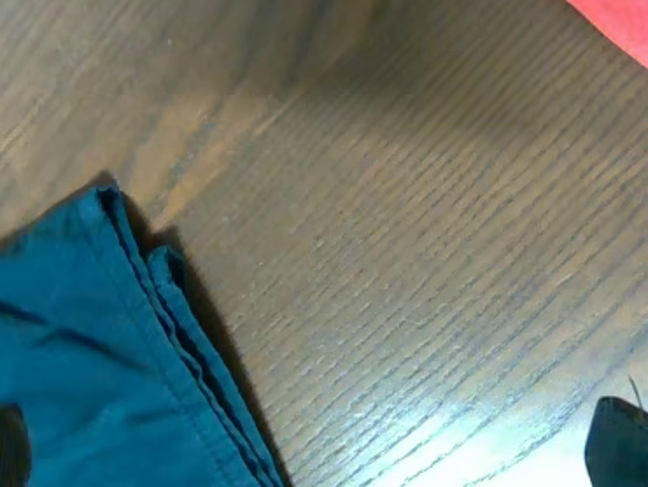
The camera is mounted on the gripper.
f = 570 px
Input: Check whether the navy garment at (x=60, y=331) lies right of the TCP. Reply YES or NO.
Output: NO.
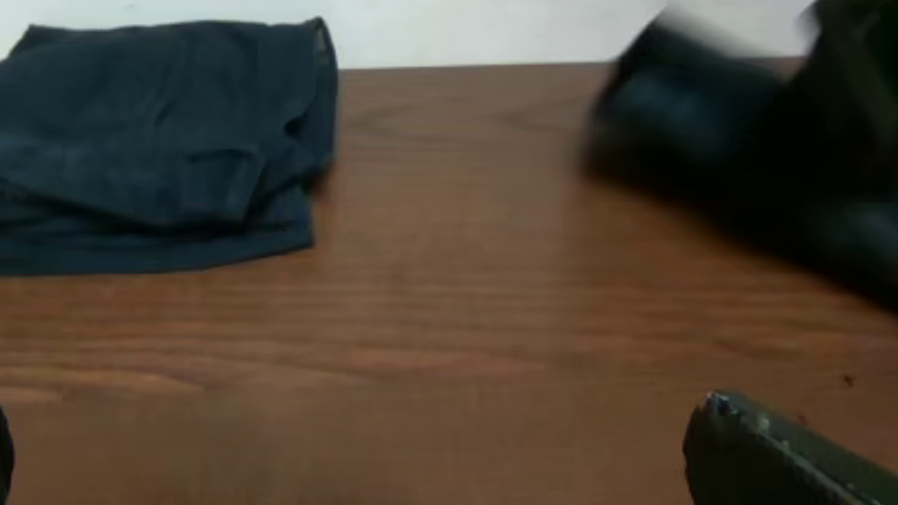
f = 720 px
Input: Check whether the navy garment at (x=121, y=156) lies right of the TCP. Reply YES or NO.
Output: NO.
